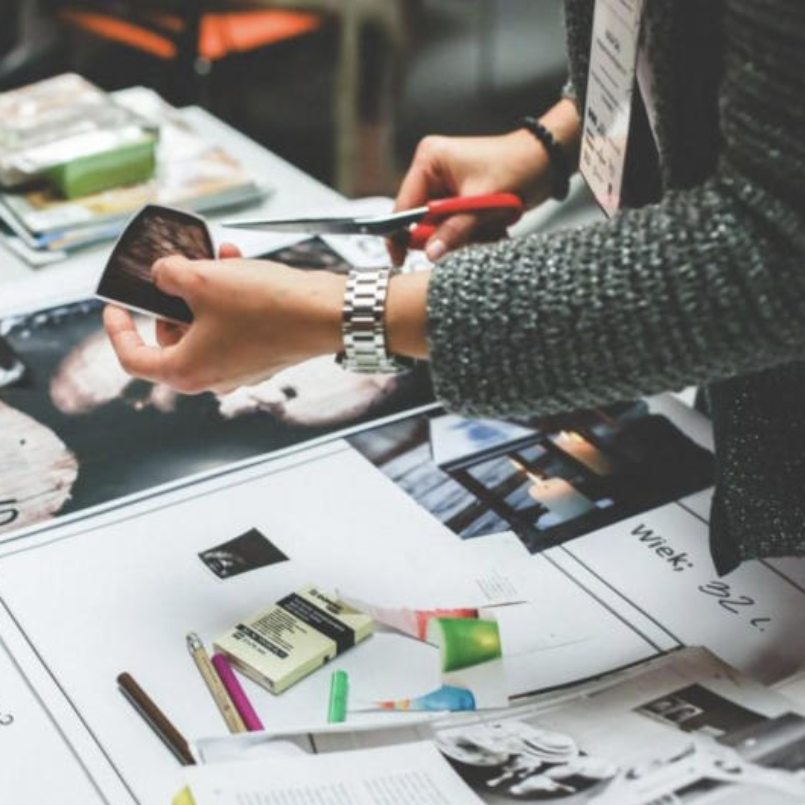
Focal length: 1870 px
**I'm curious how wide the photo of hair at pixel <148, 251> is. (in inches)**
2.3

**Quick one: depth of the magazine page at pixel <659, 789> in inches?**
32.5

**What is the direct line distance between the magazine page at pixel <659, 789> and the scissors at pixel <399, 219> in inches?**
15.8

